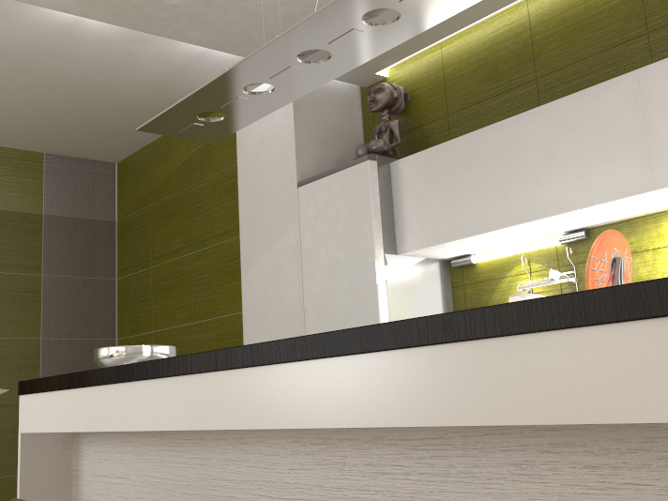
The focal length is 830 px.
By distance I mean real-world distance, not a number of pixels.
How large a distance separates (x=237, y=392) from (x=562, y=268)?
190 cm

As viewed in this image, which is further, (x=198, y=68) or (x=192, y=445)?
(x=198, y=68)

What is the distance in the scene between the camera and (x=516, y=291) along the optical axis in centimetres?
365

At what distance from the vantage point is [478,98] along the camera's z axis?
153 inches

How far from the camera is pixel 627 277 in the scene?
184cm

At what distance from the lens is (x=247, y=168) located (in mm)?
4523

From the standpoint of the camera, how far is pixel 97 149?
18.2 ft

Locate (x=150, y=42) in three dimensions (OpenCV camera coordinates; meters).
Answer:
(-0.89, -1.01, 3.98)

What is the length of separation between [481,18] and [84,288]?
3.22 m

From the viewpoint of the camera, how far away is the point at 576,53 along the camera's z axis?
349 cm

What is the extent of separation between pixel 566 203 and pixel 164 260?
9.35ft

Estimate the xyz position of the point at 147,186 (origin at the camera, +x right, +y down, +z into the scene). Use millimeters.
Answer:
(-1235, -426, 5451)

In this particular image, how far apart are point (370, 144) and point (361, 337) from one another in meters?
2.47

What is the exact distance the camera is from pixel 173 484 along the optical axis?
103 inches

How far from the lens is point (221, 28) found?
370 cm

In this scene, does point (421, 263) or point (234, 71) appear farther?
point (421, 263)

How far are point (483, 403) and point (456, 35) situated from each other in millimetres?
2935

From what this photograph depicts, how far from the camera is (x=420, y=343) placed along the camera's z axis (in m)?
1.53

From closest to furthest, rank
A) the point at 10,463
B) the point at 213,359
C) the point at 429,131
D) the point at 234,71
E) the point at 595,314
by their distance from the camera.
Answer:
the point at 595,314
the point at 213,359
the point at 234,71
the point at 429,131
the point at 10,463

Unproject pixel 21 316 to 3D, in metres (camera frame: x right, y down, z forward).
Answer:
(-2.00, 0.42, 5.24)

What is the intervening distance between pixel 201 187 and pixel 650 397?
3949mm

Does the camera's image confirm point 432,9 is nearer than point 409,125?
Yes

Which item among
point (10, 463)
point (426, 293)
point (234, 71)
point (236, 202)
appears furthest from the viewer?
point (10, 463)
